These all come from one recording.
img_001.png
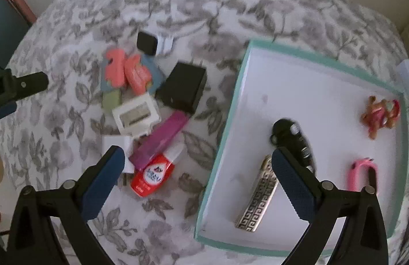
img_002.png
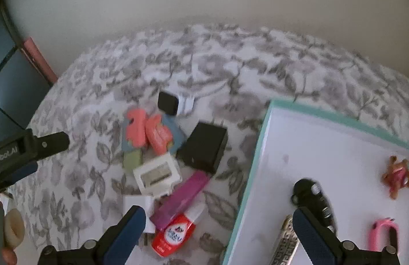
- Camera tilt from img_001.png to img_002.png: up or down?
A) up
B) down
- A) up
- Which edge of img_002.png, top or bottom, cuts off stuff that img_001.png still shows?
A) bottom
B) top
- A) bottom
